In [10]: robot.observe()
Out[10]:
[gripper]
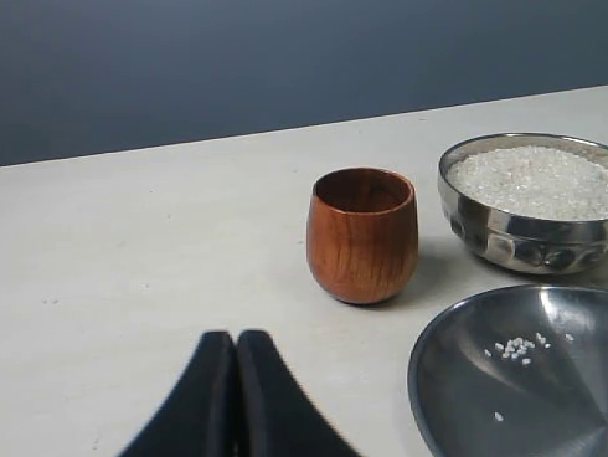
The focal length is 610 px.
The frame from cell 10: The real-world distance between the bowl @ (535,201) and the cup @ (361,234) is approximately 12.5 cm.
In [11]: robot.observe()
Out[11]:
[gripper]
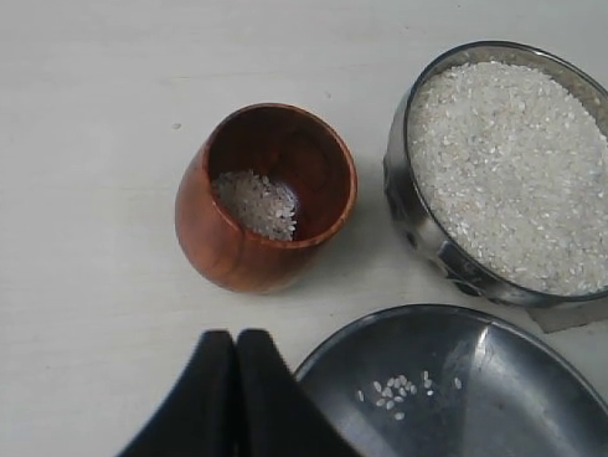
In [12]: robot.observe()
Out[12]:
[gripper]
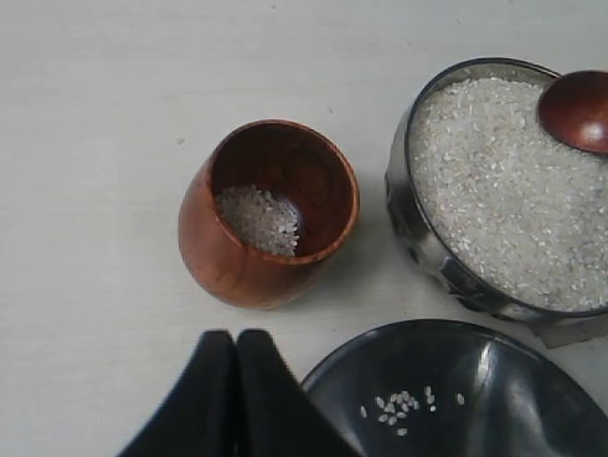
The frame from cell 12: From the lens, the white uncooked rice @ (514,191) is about 30.2 cm away.
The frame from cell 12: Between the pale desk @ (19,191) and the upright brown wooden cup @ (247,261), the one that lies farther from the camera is the pale desk.
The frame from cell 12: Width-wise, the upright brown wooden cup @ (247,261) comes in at 8.5 cm.
